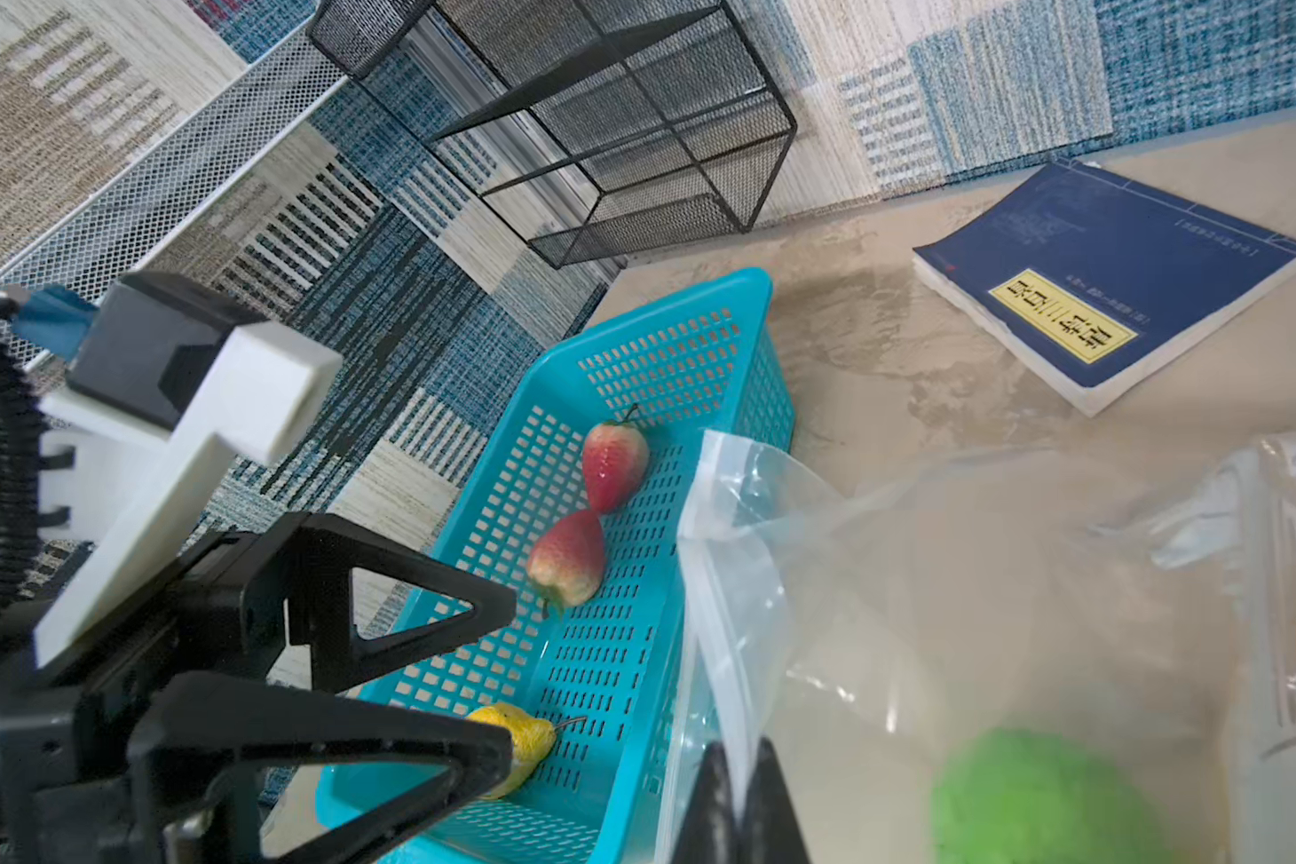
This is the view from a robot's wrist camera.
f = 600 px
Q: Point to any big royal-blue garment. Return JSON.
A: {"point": null}
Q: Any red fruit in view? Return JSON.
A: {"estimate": true}
